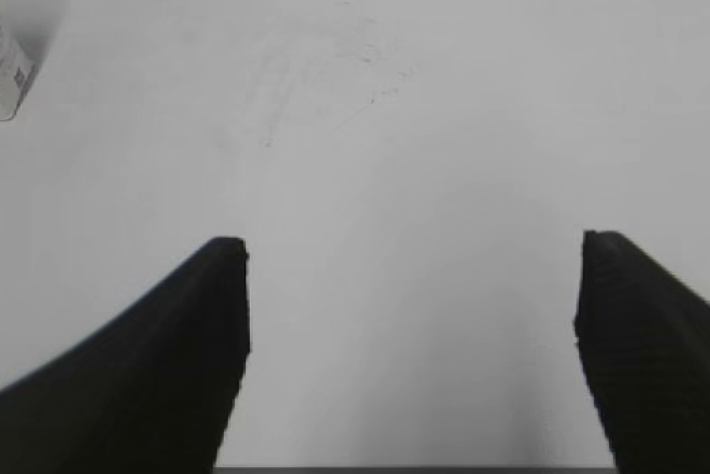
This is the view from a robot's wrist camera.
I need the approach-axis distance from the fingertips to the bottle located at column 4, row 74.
Roughly 31.6 cm.
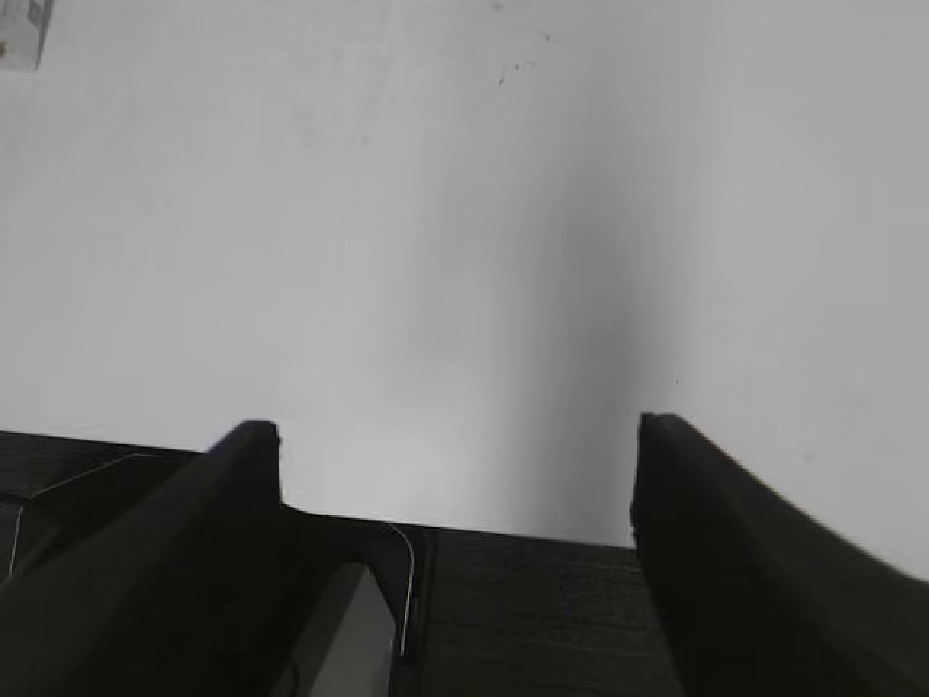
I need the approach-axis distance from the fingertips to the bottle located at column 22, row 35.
Roughly 27.5 cm.
